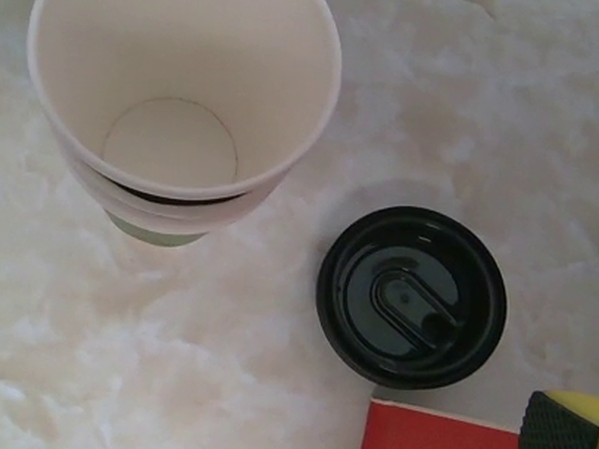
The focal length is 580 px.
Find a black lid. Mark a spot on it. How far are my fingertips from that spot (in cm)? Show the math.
Where the fingertips would meet: pixel (238, 414), depth ≈ 9.4 cm
Black lid: pixel (411, 298), depth ≈ 29.7 cm
Forward = object depth - fingertip depth = 29.7 - 9.4 = 20.3 cm
Right of the fingertips ≈ 9.1 cm
Down from the fingertips ≈ 1.4 cm
Distance = √(forward² + right² + down²) = √(20.3² + 9.1² + 1.4²) = 22.3 cm
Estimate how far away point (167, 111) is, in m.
0.265
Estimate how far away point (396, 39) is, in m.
0.359
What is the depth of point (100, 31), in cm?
19.1
